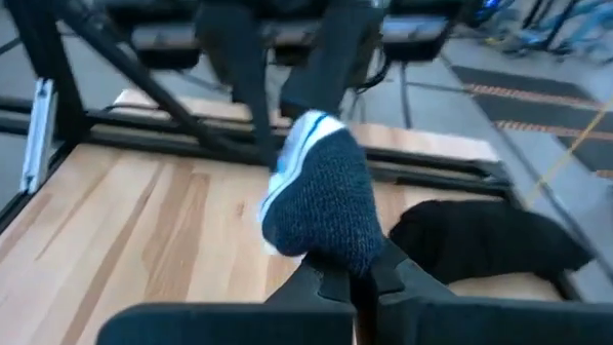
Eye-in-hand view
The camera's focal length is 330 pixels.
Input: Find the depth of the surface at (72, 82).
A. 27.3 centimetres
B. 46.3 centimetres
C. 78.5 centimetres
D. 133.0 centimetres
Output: B
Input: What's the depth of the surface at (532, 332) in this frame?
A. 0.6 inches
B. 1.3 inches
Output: B
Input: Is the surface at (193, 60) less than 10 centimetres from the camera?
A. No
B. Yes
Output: A
